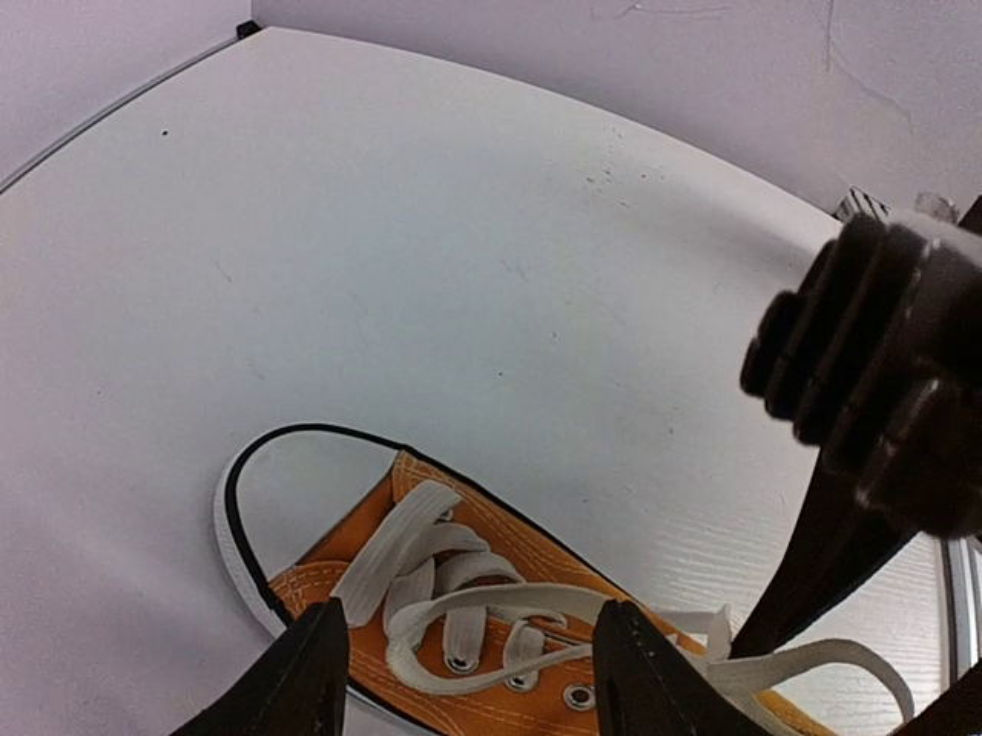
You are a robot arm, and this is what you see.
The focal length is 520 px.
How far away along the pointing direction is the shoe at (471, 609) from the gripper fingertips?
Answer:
27 mm
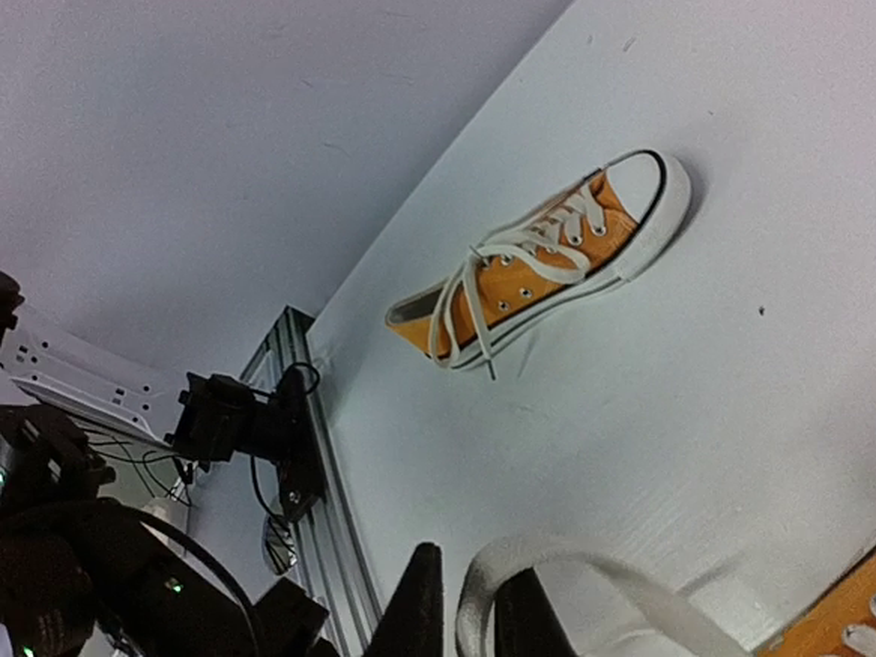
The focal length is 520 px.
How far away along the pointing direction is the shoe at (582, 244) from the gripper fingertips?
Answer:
255 mm
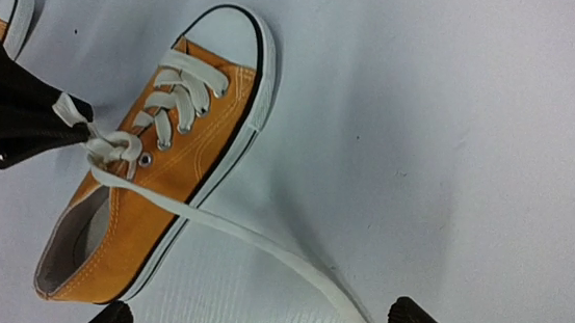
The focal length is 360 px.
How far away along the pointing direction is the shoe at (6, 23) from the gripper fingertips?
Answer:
295 mm
